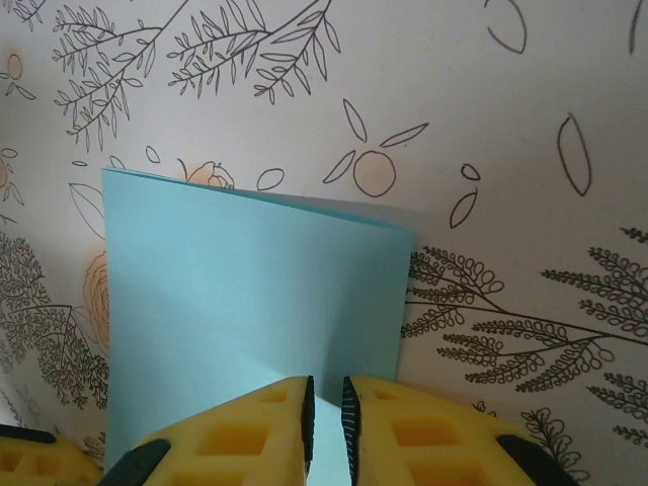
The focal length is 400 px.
Q: Identify whichever of the point at (x=484, y=430) and the point at (x=313, y=279) lies farther from the camera.
A: The point at (x=313, y=279)
Q: Of the point at (x=13, y=288) and the point at (x=456, y=214), which one is farther from the camera?
A: The point at (x=13, y=288)
Q: Where along the depth axis is the point at (x=476, y=361), counting from the camera in centimeters?
A: Around 8 cm
